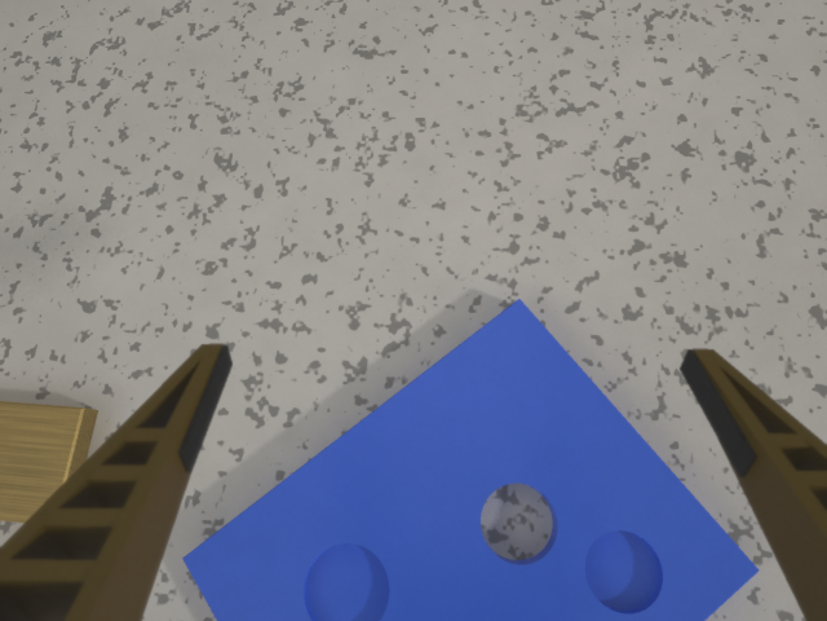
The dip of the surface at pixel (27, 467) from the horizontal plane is 0 deg.
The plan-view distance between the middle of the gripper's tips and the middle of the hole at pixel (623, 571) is 8 cm.
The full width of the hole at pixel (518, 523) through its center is 3 cm.
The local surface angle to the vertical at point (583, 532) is 90 deg.
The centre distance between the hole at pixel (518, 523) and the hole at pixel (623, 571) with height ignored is 4 cm.
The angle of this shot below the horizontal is 73 deg.
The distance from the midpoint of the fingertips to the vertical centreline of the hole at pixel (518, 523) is 5 cm.
